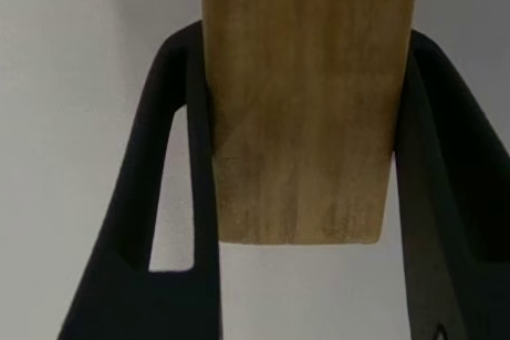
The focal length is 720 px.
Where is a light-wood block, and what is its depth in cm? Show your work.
Location: (304, 47)
Endpoints: (204, 45), (408, 45)
Size in the image = 408 - 204 = 204 px
Physical size ≈ 2.9 cm
Depth = focal length · physical size / size in the image = 720 · 2.9 / 204 = 10.2 cm
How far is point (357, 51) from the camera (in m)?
0.102
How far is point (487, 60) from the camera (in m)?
0.143
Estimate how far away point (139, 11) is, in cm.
14.2
